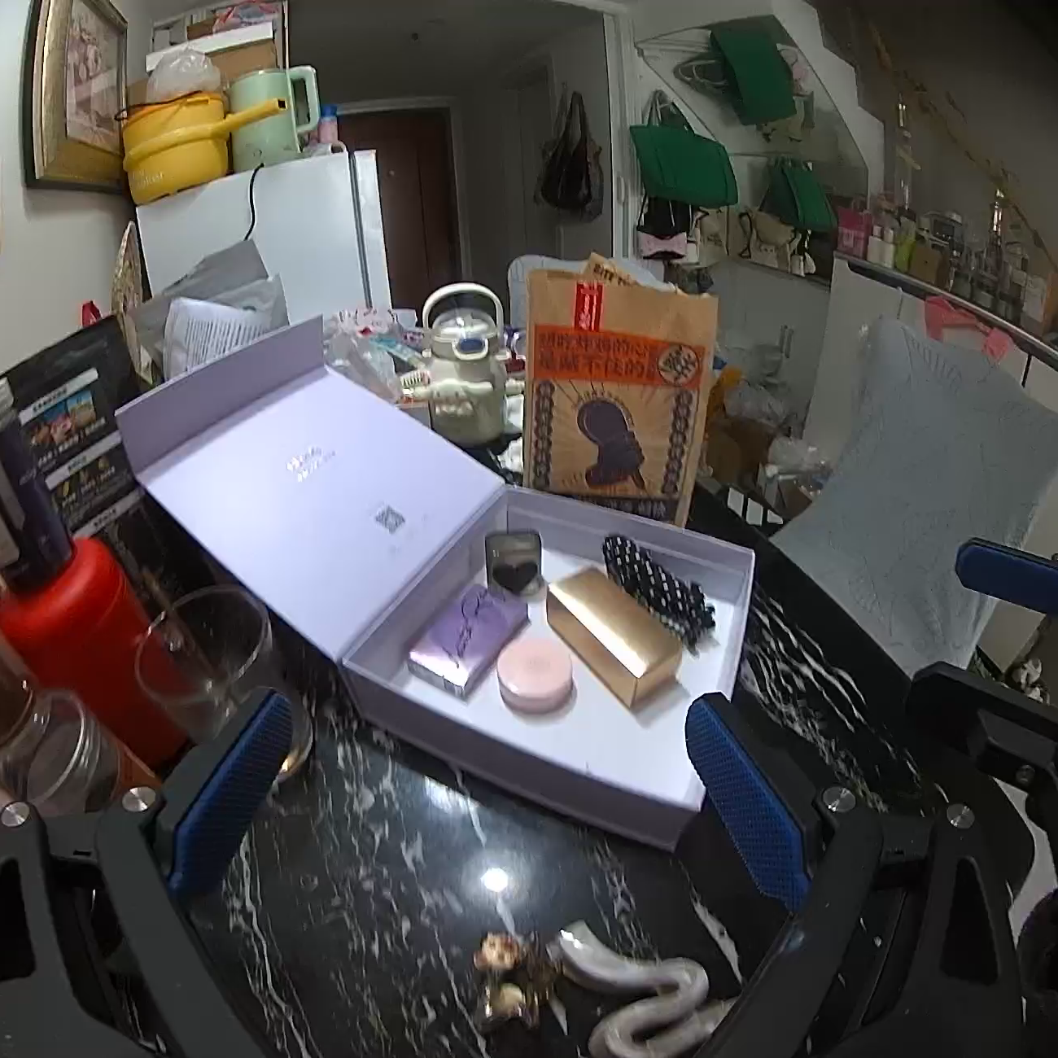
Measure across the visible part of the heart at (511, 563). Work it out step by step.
Physical size ~ 4.3 cm
Edge pixels: (486, 563), (541, 563)
Size in pixels = 541 - 486 = 55 px
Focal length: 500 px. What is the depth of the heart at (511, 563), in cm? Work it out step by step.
Depth = focal length * physical size / size in pixels = 500 * 4.3 / 55 = 39.1 cm
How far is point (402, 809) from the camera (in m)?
0.271
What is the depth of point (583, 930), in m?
0.182
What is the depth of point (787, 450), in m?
1.482
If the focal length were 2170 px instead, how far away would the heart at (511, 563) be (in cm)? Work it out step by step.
Depth = focal length * physical size / size in pixels = 2170 * 4.3 / 55 = 169.7 cm
